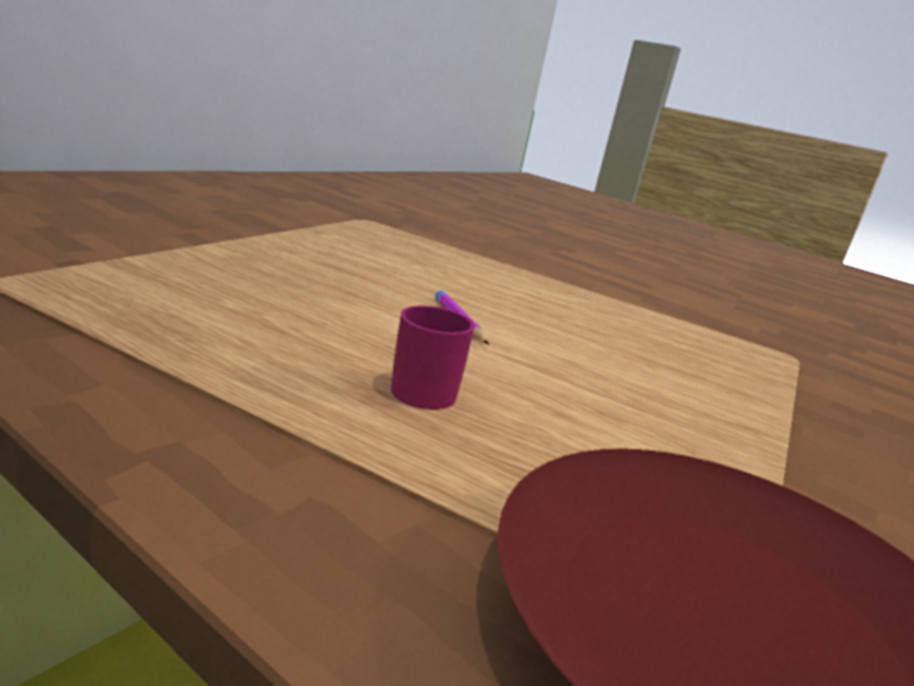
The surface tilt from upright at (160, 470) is 90 deg.
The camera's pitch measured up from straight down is 69 deg.
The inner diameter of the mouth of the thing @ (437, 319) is 3.3 centimeters.
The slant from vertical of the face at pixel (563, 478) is 55 deg.
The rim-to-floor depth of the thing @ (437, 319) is 3.9 centimeters.
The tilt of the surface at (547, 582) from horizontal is 27 deg.
